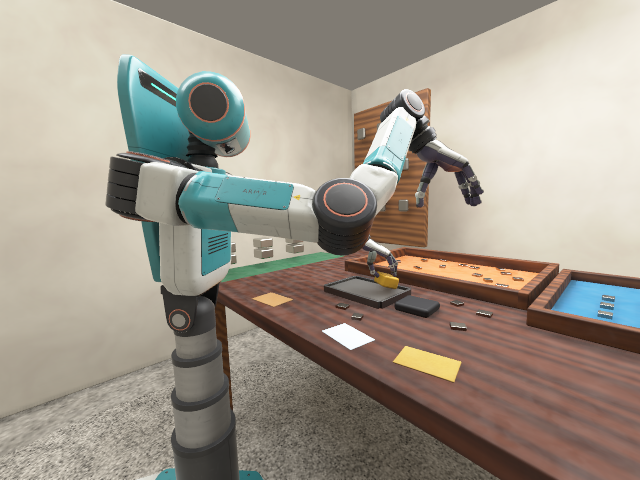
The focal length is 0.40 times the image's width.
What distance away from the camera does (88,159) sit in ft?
5.42

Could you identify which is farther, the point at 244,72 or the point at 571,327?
the point at 244,72

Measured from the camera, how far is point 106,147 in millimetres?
1703

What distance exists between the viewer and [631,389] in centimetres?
48.1

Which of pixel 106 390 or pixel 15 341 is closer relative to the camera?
pixel 15 341

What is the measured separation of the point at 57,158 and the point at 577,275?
8.644ft

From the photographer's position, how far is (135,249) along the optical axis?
184.5 cm

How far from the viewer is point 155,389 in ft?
5.60

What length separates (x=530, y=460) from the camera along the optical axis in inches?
14.00

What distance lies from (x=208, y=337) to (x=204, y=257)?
0.23 metres

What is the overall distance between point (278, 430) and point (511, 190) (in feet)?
7.38

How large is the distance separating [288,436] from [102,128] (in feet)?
6.77

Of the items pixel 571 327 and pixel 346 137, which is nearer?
pixel 571 327

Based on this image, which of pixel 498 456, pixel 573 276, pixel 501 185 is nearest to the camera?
pixel 498 456

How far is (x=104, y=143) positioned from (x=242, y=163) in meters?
0.92

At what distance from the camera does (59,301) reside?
161.4 cm

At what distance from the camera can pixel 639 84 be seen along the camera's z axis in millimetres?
1563

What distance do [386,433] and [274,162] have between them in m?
2.17

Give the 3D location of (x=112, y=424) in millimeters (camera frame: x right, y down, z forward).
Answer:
(-1095, 974, 1437)

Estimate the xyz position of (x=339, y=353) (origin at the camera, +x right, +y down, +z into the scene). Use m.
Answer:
(0.045, 0.260, 0.623)

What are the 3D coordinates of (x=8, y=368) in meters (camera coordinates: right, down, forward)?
(-1.713, 0.707, 1.497)

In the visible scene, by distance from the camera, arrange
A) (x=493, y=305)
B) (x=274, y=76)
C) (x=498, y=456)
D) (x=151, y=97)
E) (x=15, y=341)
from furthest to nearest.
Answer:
(x=274, y=76)
(x=15, y=341)
(x=493, y=305)
(x=151, y=97)
(x=498, y=456)

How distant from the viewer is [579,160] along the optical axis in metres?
1.78
